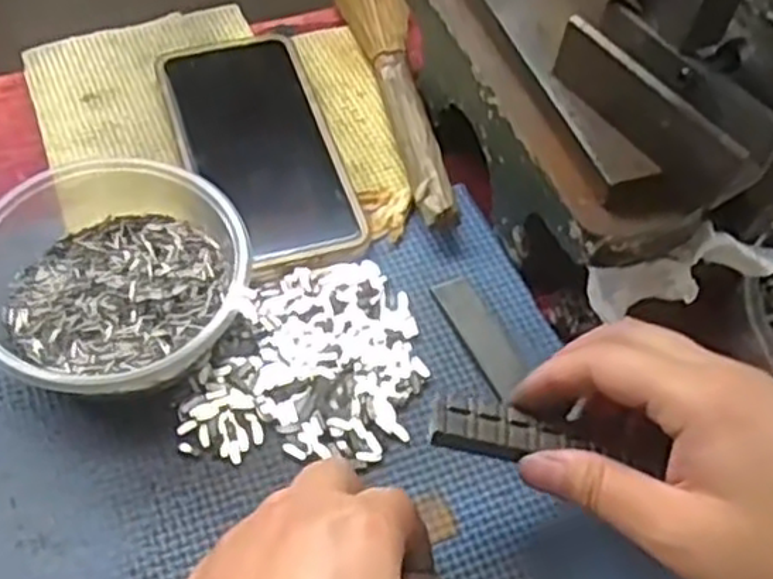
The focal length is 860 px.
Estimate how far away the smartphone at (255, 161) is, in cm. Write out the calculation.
Edges: (215, 44), (302, 260)
True size across the line of sight ~ 11.7 cm
Size in pixels = sqrt((302 - 215)**2 + (260 - 44)**2) = 233 px
Distance from the camera = focal length * true size / size in pixels = 860 * 11.7 / 233 = 43.2 cm
